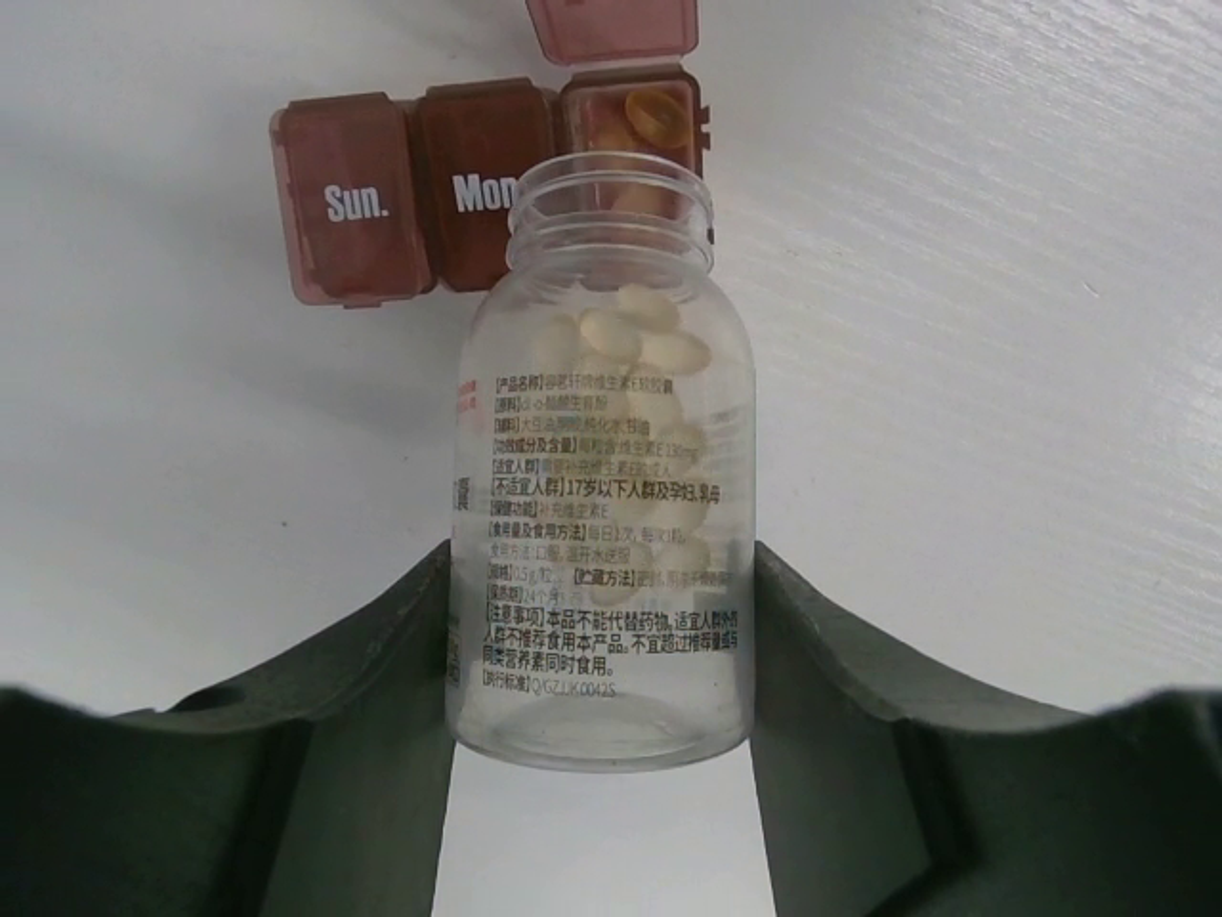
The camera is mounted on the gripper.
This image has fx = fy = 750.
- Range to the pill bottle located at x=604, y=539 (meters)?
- approx. 0.104 meters
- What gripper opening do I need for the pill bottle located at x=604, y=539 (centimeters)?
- approx. 4.7 centimeters
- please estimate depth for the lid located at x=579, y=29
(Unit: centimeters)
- approx. 12.8 centimeters
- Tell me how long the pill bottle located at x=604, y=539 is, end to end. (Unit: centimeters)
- approx. 9.3 centimeters
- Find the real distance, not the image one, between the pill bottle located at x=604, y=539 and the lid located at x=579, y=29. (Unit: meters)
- approx. 0.089 meters
